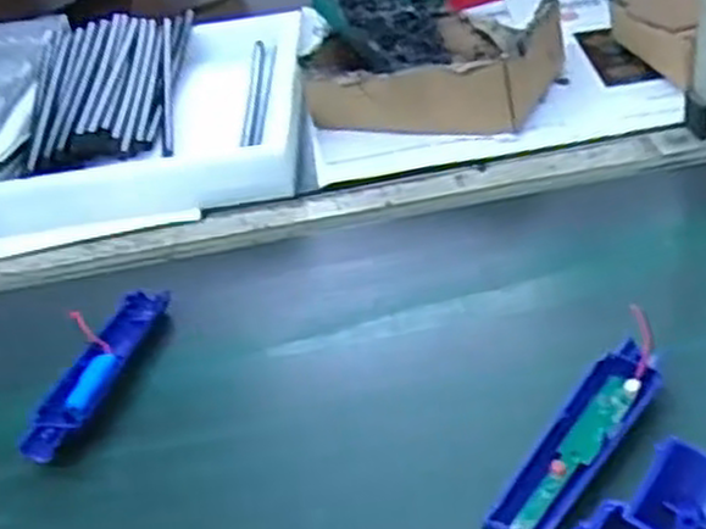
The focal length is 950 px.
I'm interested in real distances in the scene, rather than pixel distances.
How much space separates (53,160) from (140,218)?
9.7 centimetres

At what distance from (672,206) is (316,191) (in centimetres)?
30.2

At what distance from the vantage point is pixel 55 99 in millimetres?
942

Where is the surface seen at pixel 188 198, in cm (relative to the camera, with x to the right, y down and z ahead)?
(-14.4, -5.8, 82.7)

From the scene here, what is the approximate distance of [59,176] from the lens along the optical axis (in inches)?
33.45

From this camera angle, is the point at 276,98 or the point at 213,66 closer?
the point at 276,98

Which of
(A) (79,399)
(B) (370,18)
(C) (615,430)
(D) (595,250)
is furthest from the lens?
(B) (370,18)

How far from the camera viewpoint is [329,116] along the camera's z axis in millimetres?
908

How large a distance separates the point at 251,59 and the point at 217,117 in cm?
14.2

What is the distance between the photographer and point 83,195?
0.852 metres

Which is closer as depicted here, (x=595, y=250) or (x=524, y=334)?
(x=524, y=334)

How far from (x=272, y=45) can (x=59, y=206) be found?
0.323 m

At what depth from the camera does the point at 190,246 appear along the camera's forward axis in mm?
790

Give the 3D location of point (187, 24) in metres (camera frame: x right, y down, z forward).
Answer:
(-0.193, -0.280, 1.105)

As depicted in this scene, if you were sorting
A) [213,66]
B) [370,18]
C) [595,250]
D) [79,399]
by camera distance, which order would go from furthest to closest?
[213,66] > [370,18] > [595,250] > [79,399]

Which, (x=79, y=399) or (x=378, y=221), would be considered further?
(x=378, y=221)

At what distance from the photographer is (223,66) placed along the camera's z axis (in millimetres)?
1032

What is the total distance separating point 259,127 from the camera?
2.857 feet

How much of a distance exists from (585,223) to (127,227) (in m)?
0.393

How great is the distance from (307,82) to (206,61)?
0.204 meters

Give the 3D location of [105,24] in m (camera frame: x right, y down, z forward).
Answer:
(-0.275, -0.266, 1.053)

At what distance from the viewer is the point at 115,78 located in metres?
0.961

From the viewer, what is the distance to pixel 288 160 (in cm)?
82.4
